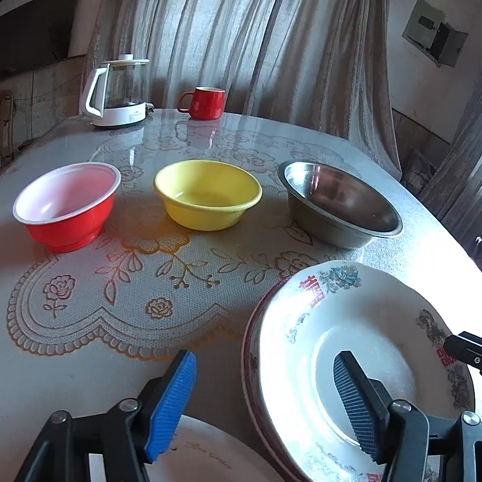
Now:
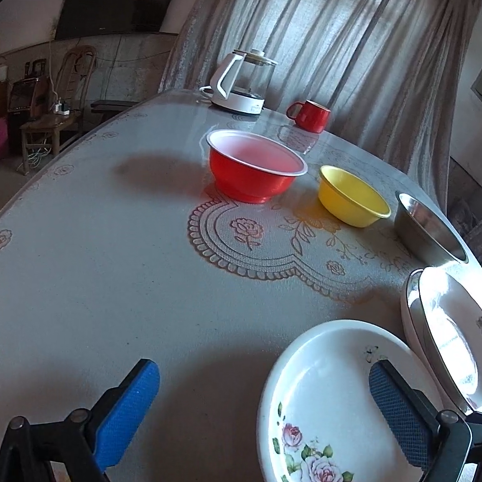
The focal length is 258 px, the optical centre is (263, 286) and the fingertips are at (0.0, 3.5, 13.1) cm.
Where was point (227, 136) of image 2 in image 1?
[41, 183]
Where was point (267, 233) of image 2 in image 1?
[79, 286]
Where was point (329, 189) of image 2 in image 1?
[163, 197]
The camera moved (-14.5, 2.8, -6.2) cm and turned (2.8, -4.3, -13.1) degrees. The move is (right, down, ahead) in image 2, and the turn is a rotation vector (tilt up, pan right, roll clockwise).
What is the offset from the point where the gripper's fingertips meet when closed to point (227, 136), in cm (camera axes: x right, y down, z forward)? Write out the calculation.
Match in image 1: (41, 183)
Lens distortion: too large to triangulate
Estimated depth ~ 26.8 cm
Right of the camera ~ -4.4 cm
Down from the camera ~ -18.0 cm
From the fingertips = (right, down, depth) - fingertips = (-4.4, -18.0, 26.8) - (0.0, 3.5, 13.1) = (-4.4, -21.5, 13.7) cm
Is that point where the fingertips would close? no
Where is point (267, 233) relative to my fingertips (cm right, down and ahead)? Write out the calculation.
Match in image 1: (79, 286)
Lens distortion: too large to triangulate
Estimated depth ~ 25.2 cm
Right of the camera = (x - centre x) * depth / focal length = (267 - 263) * 25.2 / 258 = 0.4 cm
Down from the camera = (y - centre y) * depth / focal length = (233 - 286) * 25.2 / 258 = -5.2 cm
From the fingertips = (right, down, depth) - fingertips = (0.4, -5.2, 25.2) - (0.0, 3.5, 13.1) = (0.4, -8.7, 12.1) cm
Is that point where the fingertips would close? no
